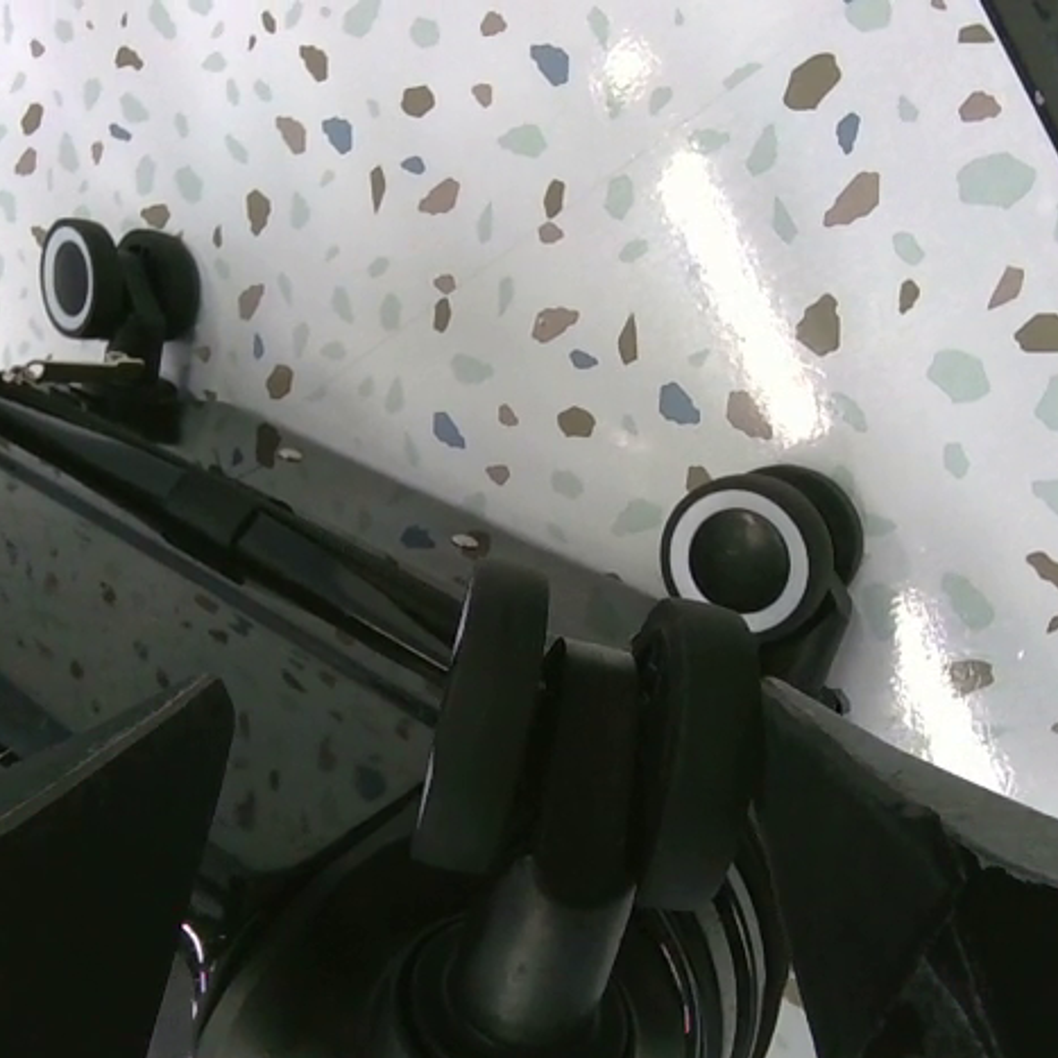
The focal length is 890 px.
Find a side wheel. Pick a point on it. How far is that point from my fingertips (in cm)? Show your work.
Where the fingertips would meet: pixel (482, 697), depth ≈ 14.8 cm
Side wheel: pixel (80, 277), depth ≈ 39.7 cm
Forward = object depth − fingertip depth = 39.7 − 14.8 = 24.9 cm
Right of the fingertips ≈ -19.6 cm
Down from the fingertips ≈ -14.8 cm
Total distance = √(forward² + right² + down²) = √(24.9² + (-19.6)² + (-14.8)²) = 35.0 cm
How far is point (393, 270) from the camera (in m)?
0.37
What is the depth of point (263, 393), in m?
0.42
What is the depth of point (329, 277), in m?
0.39
